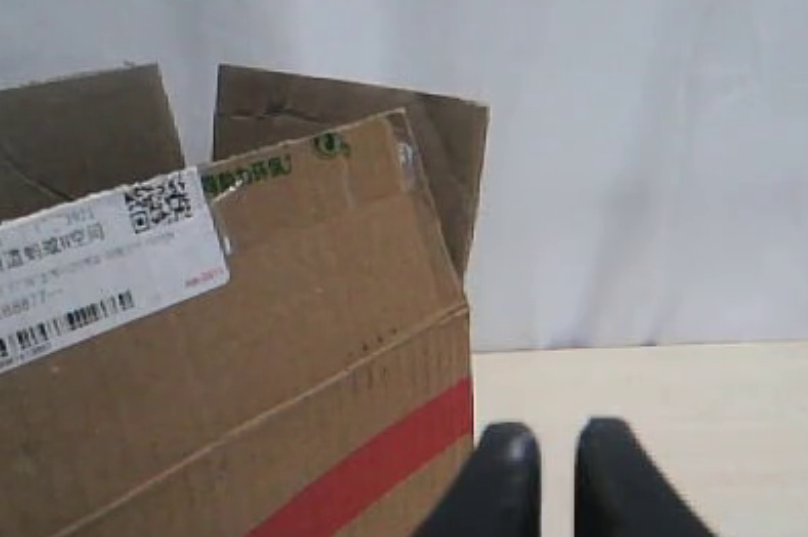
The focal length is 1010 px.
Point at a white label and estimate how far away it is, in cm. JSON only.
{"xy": [33, 292], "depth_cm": 21.8}
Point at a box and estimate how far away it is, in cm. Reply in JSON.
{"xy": [179, 488], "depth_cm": 25.1}
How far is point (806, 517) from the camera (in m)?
0.53
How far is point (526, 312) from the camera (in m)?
0.71
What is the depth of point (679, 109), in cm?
65.6
